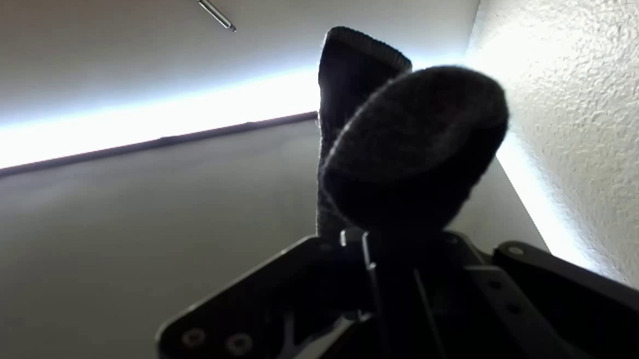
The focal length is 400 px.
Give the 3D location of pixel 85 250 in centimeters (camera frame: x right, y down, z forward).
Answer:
(-30.9, 9.4, 53.7)

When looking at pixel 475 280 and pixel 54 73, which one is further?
pixel 54 73

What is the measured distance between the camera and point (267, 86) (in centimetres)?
58.0

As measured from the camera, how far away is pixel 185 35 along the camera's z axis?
1.611 feet

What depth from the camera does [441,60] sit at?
0.60 m

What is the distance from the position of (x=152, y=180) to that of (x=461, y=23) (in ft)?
1.60

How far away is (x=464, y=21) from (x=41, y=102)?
1.899 ft

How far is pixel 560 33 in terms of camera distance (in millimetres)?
405

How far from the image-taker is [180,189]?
0.57 metres

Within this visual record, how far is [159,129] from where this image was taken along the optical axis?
61.2 centimetres

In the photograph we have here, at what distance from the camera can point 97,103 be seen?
1.813ft

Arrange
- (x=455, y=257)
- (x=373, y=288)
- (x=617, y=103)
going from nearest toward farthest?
(x=373, y=288) < (x=455, y=257) < (x=617, y=103)

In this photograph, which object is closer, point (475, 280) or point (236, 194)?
point (475, 280)

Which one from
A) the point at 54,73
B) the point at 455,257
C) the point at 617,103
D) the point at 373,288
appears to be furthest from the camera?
the point at 54,73

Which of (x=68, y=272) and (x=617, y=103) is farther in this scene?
(x=68, y=272)

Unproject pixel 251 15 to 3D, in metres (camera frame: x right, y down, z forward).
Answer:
(-0.082, -0.199, 0.485)

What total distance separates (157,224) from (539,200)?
0.49 metres

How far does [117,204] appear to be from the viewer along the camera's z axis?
567mm

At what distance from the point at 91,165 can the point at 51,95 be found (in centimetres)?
11.8

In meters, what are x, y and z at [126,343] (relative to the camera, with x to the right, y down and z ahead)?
(-0.224, 0.191, 0.474)

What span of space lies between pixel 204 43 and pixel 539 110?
1.345ft

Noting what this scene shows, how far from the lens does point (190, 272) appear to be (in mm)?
507

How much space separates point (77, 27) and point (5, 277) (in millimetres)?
335
